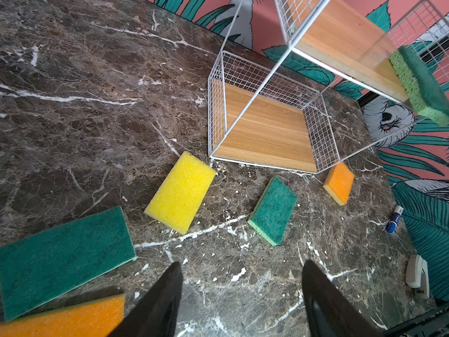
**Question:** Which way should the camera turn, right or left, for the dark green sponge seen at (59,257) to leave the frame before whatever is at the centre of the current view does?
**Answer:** right

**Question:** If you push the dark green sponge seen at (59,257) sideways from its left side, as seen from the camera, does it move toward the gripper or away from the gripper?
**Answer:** toward the gripper

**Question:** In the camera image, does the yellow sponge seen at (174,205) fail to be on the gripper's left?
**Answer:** no

